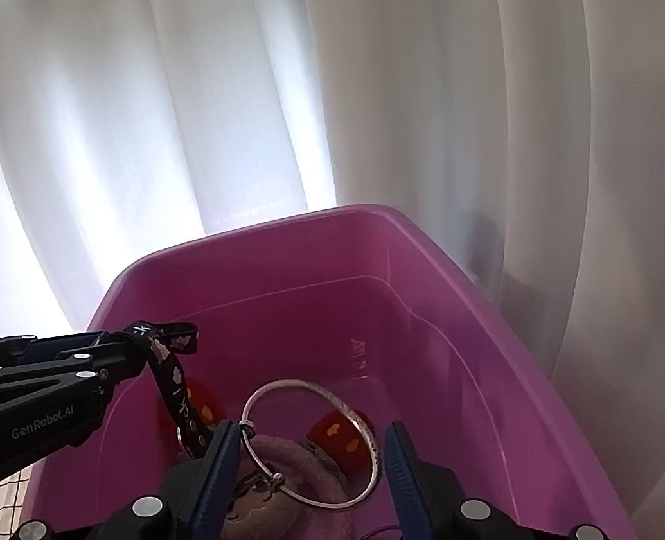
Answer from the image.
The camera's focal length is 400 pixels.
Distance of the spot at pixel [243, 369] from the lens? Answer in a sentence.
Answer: The camera's distance to the spot at pixel [243, 369] comes out to 15.2 inches.
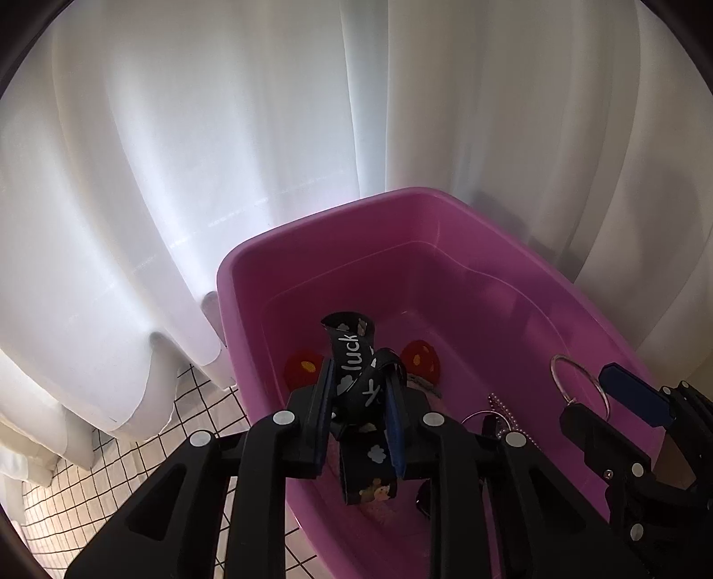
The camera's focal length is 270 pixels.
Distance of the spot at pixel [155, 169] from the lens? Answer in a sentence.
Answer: The camera's distance to the spot at pixel [155, 169] comes out to 7.0 inches.
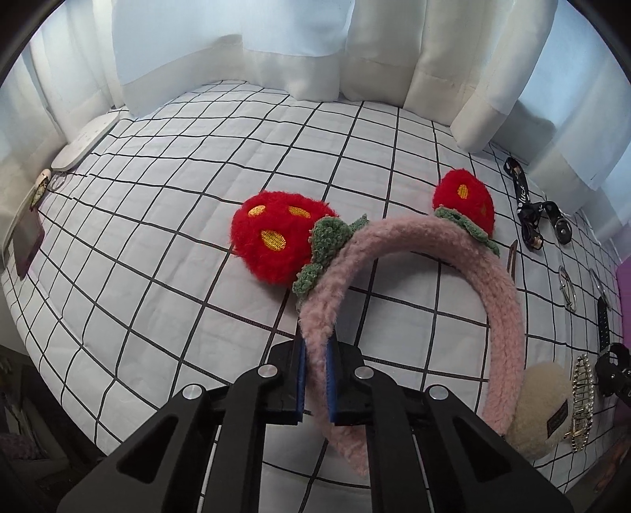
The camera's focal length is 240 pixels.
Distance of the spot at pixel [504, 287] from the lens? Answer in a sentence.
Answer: The camera's distance to the spot at pixel [504, 287] comes out to 4.8 inches.
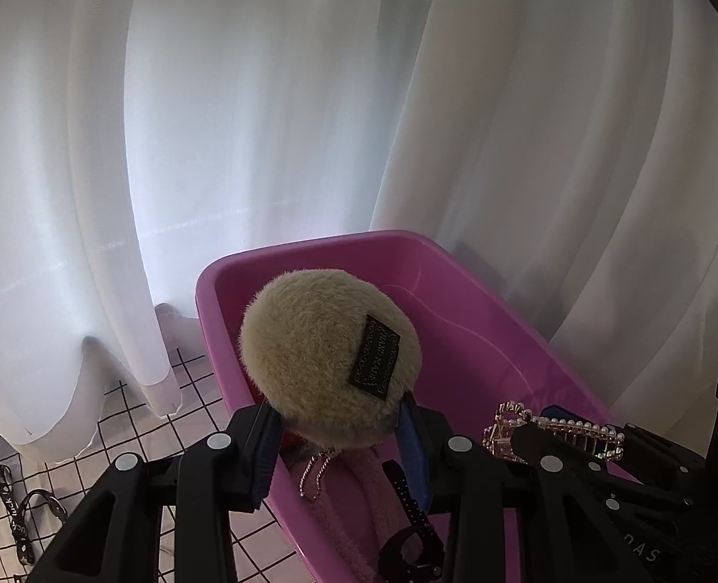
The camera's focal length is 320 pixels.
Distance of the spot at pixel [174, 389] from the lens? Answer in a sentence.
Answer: The camera's distance to the spot at pixel [174, 389] comes out to 11.3 inches.
